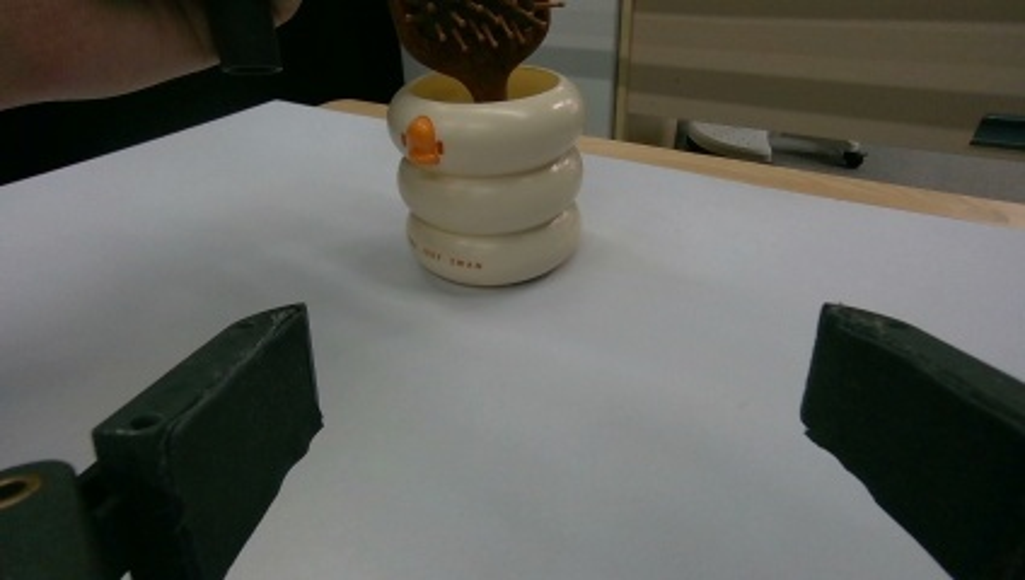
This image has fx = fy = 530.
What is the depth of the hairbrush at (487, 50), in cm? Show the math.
True size ≈ 6.3 cm
Edge pixels: (407, 50), (535, 50)
Apparent size = 535 - 407 = 128 px
Depth = focal length · true size / apparent size = 530 · 6.3 / 128 = 26.1 cm
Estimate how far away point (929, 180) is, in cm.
175.1
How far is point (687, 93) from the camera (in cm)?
139.7
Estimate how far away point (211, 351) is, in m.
0.071
